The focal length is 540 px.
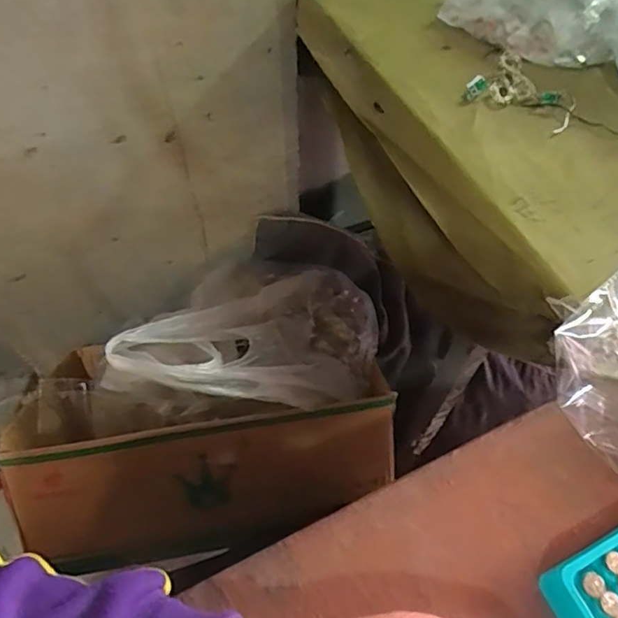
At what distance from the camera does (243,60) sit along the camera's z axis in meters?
0.644

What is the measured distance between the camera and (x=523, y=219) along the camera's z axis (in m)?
0.416

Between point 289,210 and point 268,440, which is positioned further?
point 289,210

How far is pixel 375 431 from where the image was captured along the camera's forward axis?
2.056 ft

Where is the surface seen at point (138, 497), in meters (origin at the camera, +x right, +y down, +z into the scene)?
(-0.187, 0.208, 0.612)

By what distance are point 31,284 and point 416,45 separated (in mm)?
540

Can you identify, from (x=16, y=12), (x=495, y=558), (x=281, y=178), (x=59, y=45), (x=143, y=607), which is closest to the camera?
(x=143, y=607)

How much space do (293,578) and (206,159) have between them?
53.9 cm

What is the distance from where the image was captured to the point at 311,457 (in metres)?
0.630

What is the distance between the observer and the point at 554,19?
0.535 meters

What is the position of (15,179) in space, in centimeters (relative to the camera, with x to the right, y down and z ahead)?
(-31.0, -13.7, 60.2)

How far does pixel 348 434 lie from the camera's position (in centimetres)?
62.4

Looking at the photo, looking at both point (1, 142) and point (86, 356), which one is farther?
point (86, 356)

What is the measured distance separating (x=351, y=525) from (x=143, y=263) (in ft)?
1.846

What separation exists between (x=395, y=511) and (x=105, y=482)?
0.384m

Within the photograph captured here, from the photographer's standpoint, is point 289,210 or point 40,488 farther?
point 289,210

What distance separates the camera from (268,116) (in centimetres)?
70.4

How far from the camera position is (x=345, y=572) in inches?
12.32

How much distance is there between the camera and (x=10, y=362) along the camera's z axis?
1151 mm

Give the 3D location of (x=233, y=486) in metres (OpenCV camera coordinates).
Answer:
(-0.084, 0.203, 0.624)

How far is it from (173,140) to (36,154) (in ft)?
0.491

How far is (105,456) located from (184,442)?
0.080 m

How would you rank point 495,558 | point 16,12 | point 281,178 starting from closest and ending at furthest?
1. point 495,558
2. point 16,12
3. point 281,178
